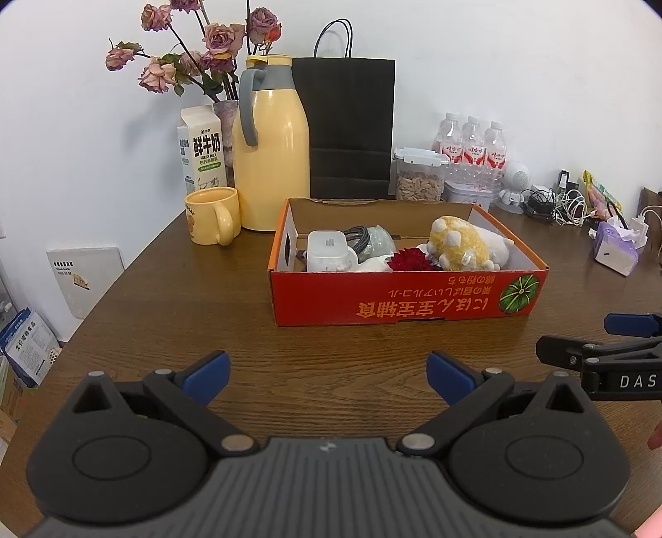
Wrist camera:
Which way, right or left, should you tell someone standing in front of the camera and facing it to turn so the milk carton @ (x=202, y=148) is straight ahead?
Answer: right
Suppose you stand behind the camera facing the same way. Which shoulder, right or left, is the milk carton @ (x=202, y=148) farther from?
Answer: right
